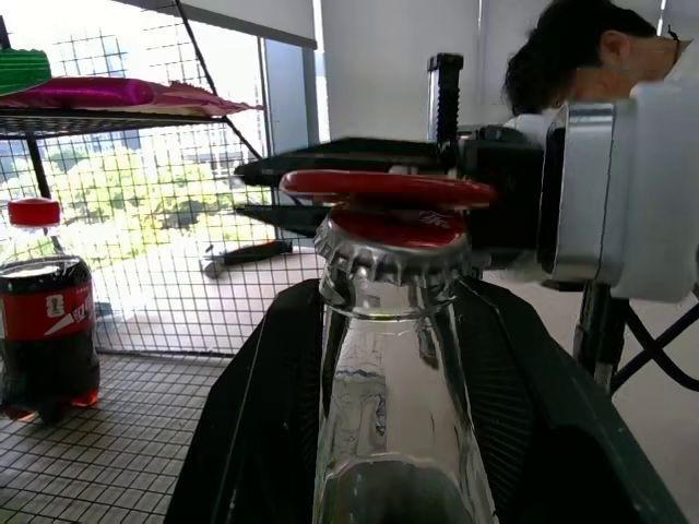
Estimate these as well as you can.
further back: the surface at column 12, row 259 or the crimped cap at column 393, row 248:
The surface at column 12, row 259.
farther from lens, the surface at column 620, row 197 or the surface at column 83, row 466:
The surface at column 83, row 466.
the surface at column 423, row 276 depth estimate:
0.07 meters.
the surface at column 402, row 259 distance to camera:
0.07 meters.
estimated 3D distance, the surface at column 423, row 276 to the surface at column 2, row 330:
0.32 meters.
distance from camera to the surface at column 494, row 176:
0.11 meters.
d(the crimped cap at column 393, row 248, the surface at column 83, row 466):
0.29 meters.
